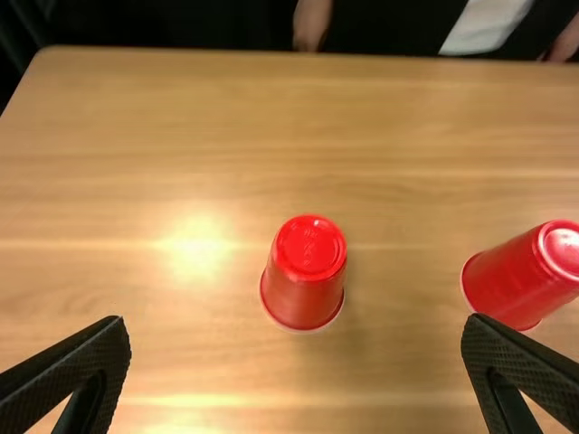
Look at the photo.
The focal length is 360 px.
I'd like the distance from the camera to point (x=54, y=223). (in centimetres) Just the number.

42

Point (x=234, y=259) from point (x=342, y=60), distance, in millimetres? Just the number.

389

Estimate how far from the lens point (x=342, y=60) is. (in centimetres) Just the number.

59

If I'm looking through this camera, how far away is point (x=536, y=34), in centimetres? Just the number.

58

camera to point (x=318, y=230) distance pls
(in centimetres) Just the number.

30

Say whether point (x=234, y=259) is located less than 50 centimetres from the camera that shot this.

Yes.

